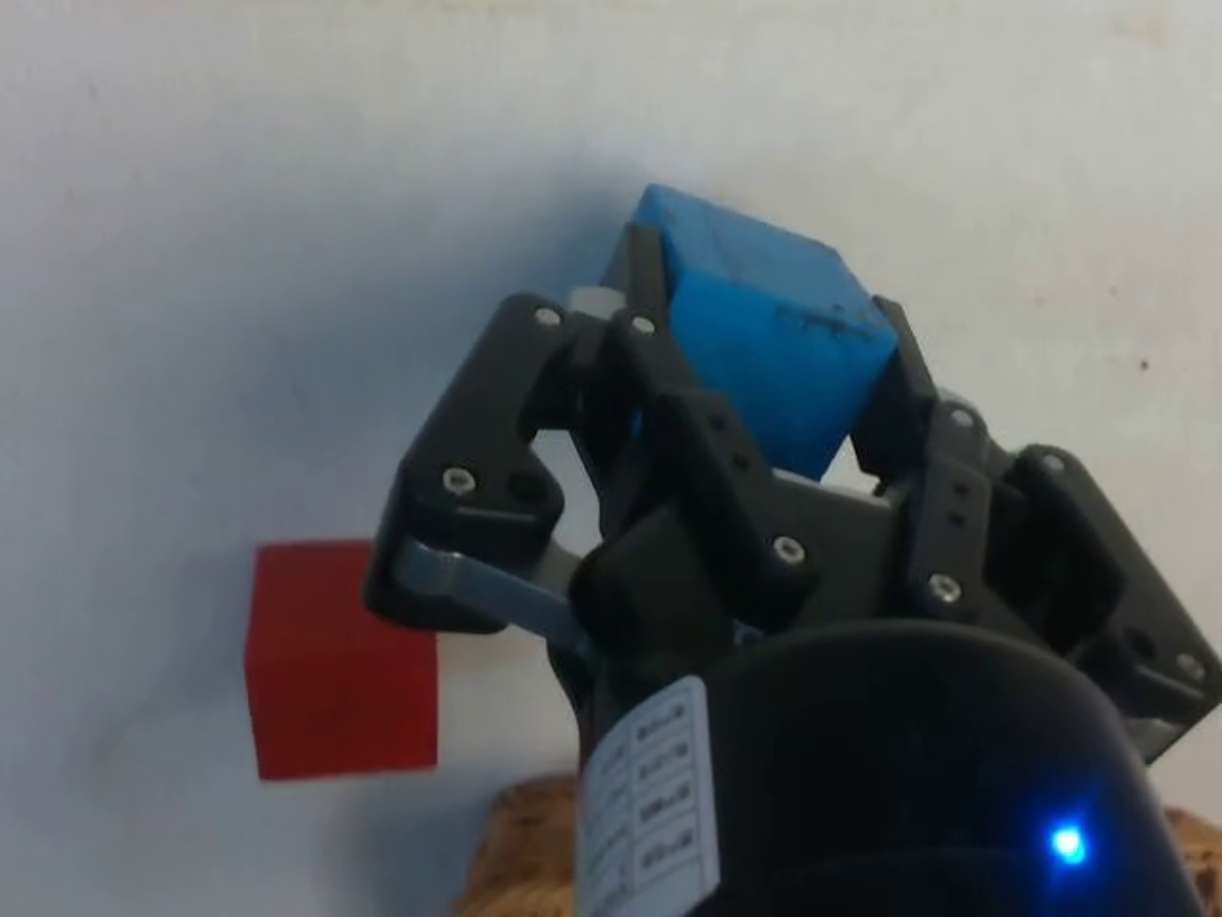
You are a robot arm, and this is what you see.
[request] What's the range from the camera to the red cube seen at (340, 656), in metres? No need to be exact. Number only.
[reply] 0.30
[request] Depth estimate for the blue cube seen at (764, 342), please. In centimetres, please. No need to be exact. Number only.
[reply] 21
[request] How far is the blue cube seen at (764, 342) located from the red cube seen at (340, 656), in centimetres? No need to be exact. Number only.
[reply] 15
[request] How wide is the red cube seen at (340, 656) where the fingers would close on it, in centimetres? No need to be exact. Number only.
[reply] 5
